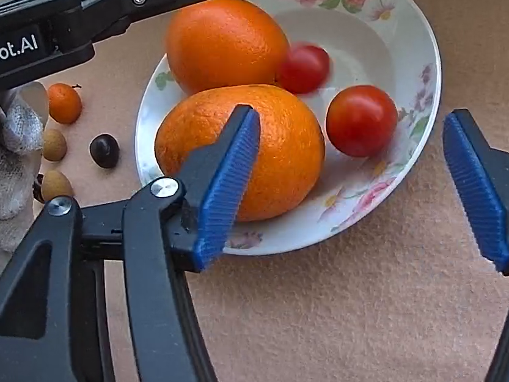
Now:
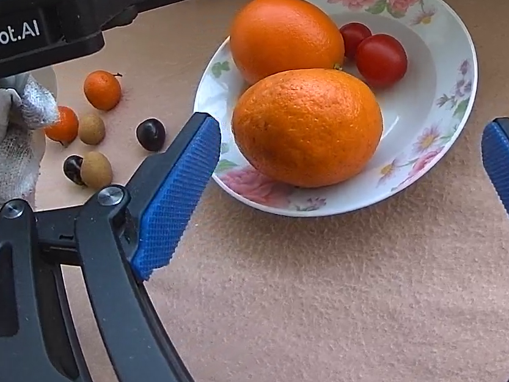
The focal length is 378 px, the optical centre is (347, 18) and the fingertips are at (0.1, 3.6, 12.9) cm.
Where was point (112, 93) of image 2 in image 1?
[71, 107]
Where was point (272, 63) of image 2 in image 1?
[202, 77]
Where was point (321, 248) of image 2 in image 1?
[267, 282]
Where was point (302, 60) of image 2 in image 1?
[234, 72]
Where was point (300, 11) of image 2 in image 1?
[235, 14]
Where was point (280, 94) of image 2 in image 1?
[193, 121]
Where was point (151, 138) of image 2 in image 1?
[103, 155]
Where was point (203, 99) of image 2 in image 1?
[145, 116]
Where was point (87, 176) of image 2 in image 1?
[47, 196]
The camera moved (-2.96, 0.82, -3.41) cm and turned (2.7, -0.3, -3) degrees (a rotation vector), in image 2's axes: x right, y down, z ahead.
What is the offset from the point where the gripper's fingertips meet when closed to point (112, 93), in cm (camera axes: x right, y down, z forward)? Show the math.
In image 1: (71, 107)
Lens distortion: too large to triangulate
Depth by eye ≈ 28.4 cm
Right of the camera ≈ -20.9 cm
Down from the camera ≈ 6.7 cm
From the fingertips = (right, down, depth) - fingertips = (-20.9, 6.7, 28.4) - (0.1, 3.6, 12.9) = (-21.0, 3.1, 15.5) cm
Between the fingers? no
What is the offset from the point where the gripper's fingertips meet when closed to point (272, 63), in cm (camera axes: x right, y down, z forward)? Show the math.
In image 1: (202, 77)
Lens distortion: too large to triangulate
Depth by eye ≈ 21.3 cm
Right of the camera = (x - centre x) * depth / focal length = (272 - 347) * 21.3 / 378 = -4.2 cm
Down from the camera = (y - centre y) * depth / focal length = (63 - 18) * 21.3 / 378 = 2.5 cm
From the fingertips = (right, down, depth) - fingertips = (-4.2, 2.5, 21.3) - (0.1, 3.6, 12.9) = (-4.3, -1.1, 8.4) cm
Between the fingers? no
